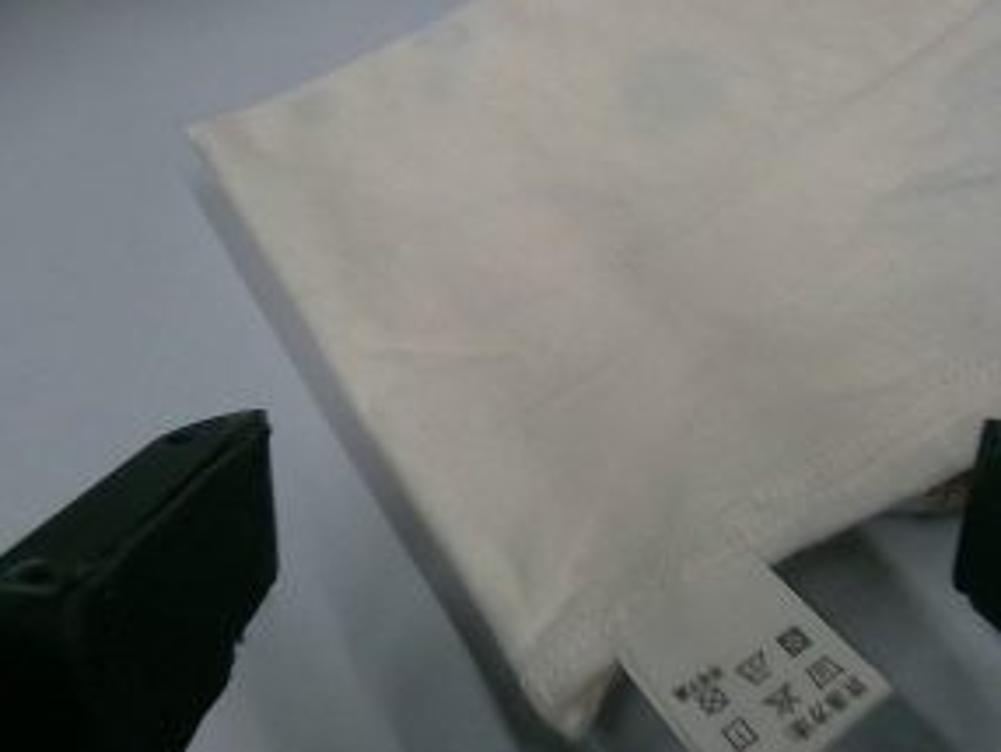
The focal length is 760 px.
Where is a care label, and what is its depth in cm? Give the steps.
Pixel: (754, 676)
Opposite edges: (677, 590), (818, 750)
Size in pixels = sqrt((818 - 677)**2 + (750 - 590)**2) = 213 px
Real size ~ 2.2 cm
Depth = focal length * real size / size in pixels = 760 * 2.2 / 213 = 7.8 cm
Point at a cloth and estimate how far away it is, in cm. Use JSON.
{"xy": [712, 225], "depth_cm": 13.1}
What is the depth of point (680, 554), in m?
0.091
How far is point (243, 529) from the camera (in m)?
0.080
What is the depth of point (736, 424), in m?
0.104
